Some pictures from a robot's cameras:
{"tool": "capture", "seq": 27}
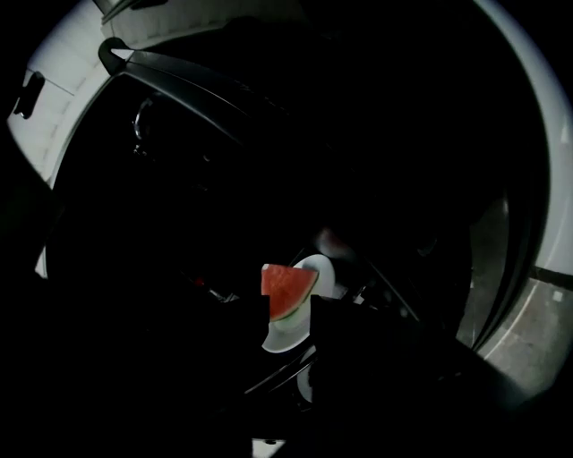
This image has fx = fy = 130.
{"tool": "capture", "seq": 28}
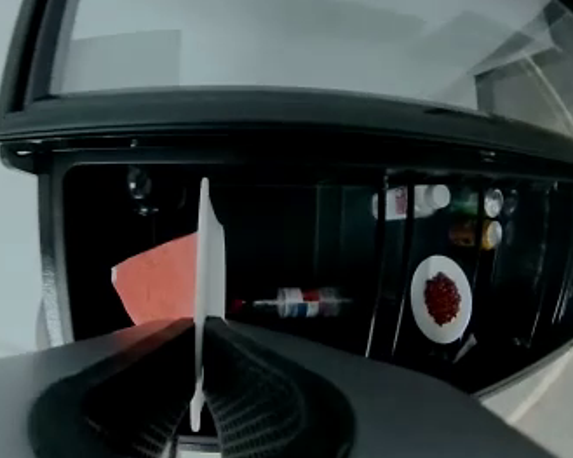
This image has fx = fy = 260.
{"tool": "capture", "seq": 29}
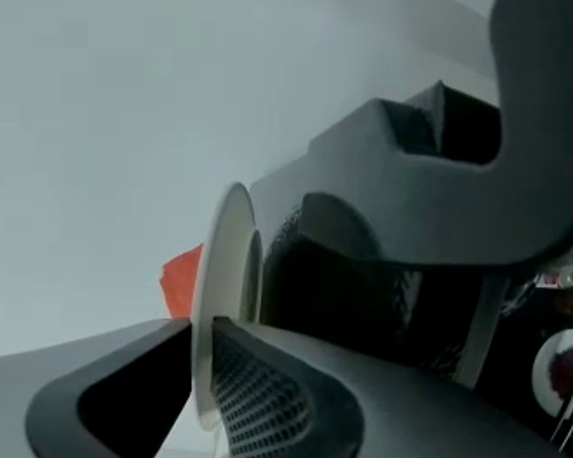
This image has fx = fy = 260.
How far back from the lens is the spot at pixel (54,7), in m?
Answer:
0.228 meters
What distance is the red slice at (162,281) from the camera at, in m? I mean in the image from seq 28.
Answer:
0.142 meters
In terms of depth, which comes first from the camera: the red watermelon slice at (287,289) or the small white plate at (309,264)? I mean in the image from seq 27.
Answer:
The red watermelon slice
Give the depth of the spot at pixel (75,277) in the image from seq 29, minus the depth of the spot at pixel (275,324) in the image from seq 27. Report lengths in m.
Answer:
0.173 meters
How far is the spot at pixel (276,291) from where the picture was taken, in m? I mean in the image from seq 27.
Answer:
0.160 meters
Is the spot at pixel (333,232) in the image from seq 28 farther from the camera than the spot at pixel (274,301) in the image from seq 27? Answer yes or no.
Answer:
Yes
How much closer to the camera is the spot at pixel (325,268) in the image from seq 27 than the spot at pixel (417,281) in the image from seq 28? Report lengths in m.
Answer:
0.360 meters
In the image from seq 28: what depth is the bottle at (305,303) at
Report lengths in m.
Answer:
0.535 meters
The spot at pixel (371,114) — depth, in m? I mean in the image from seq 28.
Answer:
0.181 meters
